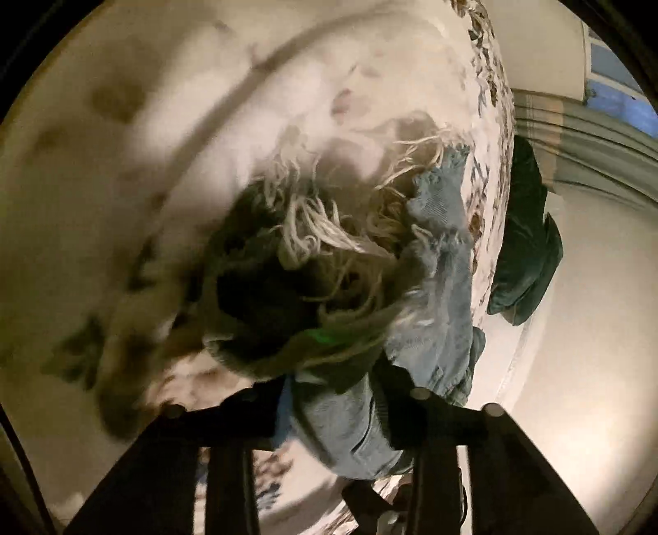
[request] Is the floral blanket at <288, 83> further away from the camera than point <381, 82>? If it isn't there, say n/a.
[reply] nope
